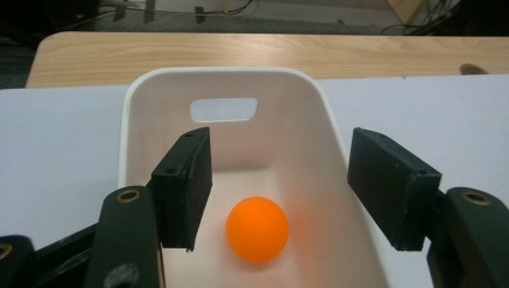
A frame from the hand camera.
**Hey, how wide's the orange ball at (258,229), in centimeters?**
approximately 4.1 centimeters

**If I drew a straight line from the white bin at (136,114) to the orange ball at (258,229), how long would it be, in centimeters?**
approximately 10.0 centimeters

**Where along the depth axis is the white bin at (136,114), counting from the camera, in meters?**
approximately 0.126 meters

